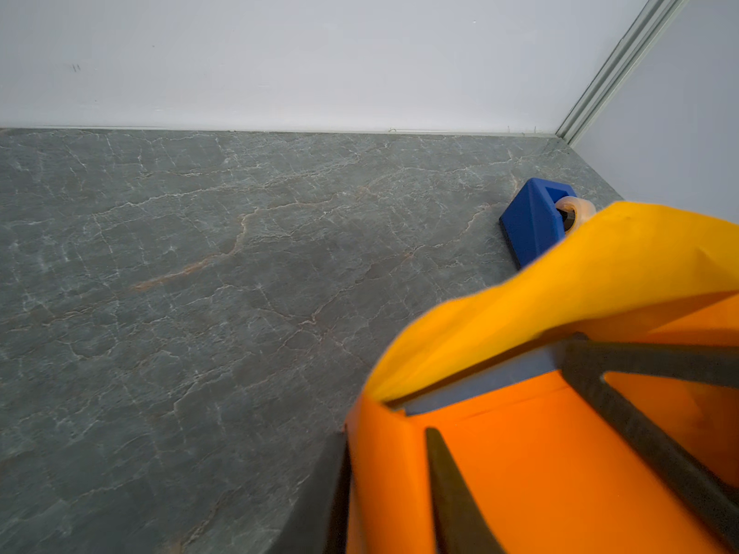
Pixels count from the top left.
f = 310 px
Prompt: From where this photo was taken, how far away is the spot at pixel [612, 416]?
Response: It's about 11.5 centimetres away.

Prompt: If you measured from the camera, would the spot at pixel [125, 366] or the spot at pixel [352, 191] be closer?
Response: That's the spot at pixel [125, 366].

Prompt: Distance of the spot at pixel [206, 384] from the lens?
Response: I'd estimate 21.7 centimetres.

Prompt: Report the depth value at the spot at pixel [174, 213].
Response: It's roughly 28.9 centimetres from the lens.

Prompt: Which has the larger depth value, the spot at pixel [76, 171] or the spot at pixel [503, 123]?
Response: The spot at pixel [503, 123], I'd say.

